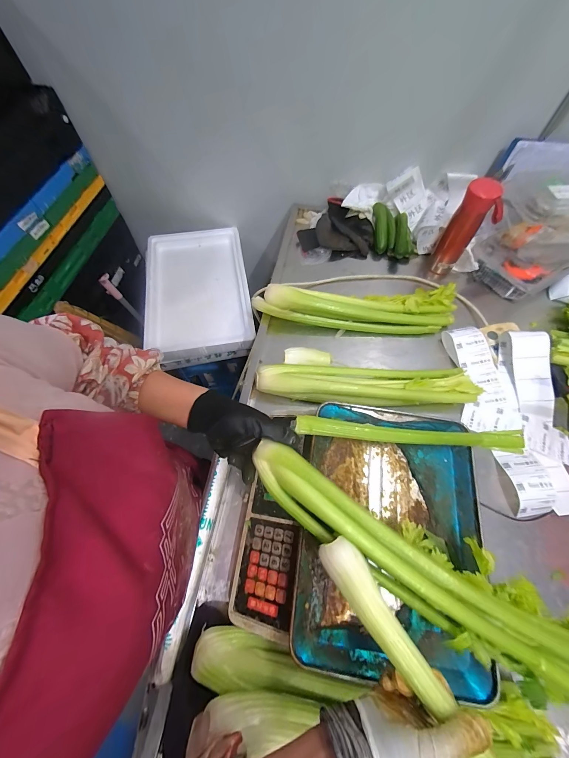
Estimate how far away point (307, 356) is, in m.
0.595
